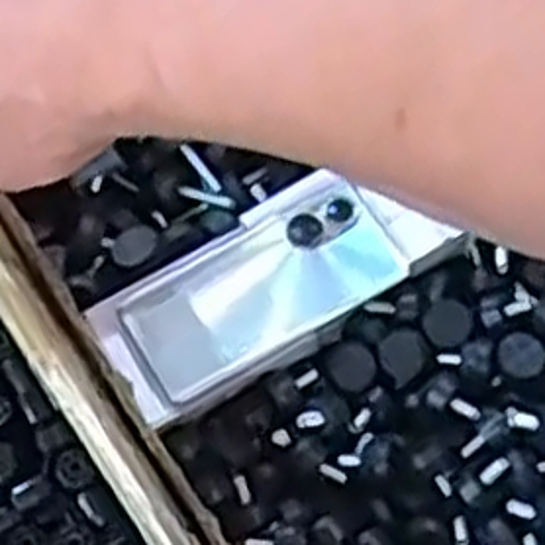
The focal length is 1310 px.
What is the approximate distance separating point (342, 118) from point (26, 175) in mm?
157

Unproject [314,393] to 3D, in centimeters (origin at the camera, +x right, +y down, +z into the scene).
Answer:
(2.4, 6.9, 75.0)

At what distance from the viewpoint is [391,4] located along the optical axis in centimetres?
39.5

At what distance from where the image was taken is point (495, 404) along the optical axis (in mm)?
740

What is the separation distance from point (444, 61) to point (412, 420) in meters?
0.391

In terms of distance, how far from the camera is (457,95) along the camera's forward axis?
38.2cm

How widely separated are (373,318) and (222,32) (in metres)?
0.366

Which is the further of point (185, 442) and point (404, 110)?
point (185, 442)

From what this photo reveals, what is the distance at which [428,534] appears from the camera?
72.3 centimetres

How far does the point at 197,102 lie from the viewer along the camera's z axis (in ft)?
1.432

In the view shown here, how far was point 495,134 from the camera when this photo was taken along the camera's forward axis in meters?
0.375

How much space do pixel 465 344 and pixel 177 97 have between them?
35.3cm

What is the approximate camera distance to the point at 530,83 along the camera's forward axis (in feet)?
1.199

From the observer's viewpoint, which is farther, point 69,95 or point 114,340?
point 114,340

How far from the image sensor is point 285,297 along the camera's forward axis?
2.489ft

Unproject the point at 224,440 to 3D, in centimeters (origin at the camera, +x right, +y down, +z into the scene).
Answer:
(-2.7, 9.5, 74.0)

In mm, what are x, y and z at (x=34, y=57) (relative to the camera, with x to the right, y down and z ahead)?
(-86, -78, 480)

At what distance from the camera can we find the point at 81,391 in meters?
0.631

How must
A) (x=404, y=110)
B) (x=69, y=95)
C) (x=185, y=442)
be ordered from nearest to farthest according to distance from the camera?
(x=404, y=110)
(x=69, y=95)
(x=185, y=442)

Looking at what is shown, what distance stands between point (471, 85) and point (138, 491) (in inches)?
11.94

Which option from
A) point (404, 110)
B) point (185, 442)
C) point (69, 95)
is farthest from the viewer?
point (185, 442)

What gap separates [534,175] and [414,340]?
386 millimetres
